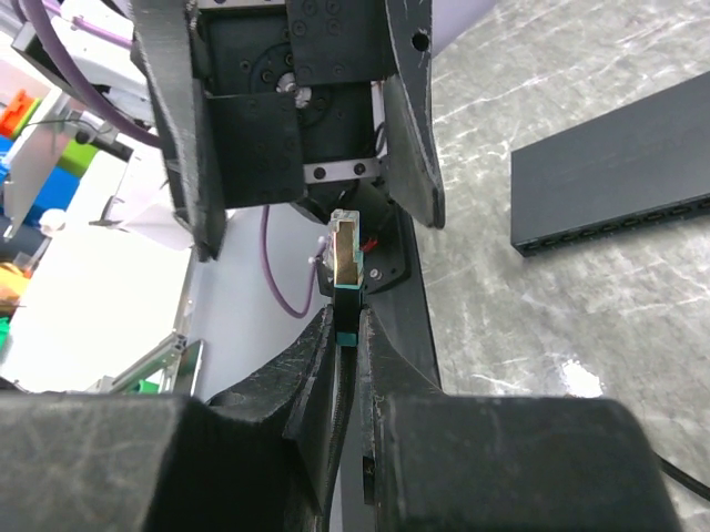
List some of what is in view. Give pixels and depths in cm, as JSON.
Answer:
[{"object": "plug", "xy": [345, 249], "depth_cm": 14.1}]

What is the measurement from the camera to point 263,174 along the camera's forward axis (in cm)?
19.3

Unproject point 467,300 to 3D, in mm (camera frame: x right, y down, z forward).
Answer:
(93, 33, 391)

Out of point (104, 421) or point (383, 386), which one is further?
point (383, 386)

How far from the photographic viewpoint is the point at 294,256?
25.20 inches

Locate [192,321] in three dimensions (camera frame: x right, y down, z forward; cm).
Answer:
(-30.8, 10.5, 78.5)

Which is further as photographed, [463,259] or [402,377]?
[463,259]

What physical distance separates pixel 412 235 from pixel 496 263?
11.7 cm

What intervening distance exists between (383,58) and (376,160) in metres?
0.047

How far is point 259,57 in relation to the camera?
0.186m

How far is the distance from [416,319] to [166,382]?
51.2 centimetres

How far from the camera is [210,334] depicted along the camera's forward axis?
714mm

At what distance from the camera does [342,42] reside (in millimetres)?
186

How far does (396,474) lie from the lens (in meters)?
0.031

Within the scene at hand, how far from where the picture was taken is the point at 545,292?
1.125ft

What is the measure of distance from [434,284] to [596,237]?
15.2cm

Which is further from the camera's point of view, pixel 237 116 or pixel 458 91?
pixel 458 91

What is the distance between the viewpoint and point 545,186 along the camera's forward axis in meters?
0.357
